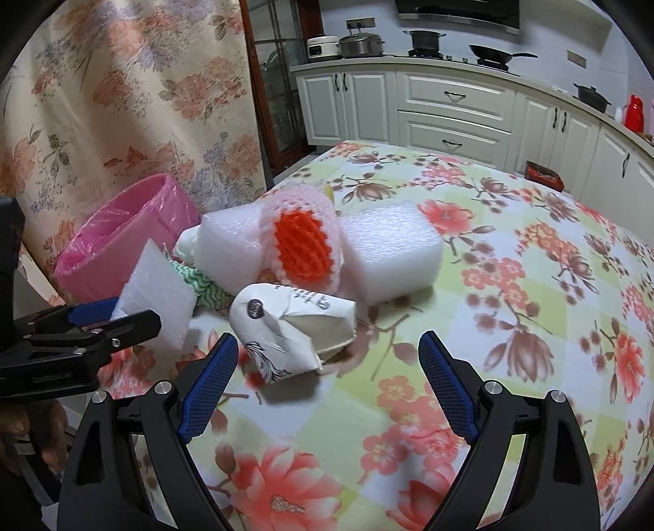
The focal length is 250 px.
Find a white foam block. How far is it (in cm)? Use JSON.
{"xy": [393, 253], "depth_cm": 17.2}
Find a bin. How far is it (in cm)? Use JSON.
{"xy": [123, 237], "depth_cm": 21.8}
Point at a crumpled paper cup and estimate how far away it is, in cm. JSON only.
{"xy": [286, 327], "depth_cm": 14.9}
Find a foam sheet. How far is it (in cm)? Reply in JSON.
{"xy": [157, 294], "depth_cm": 14.4}
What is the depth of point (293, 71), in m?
1.434
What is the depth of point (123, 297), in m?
0.125
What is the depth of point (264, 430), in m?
0.144
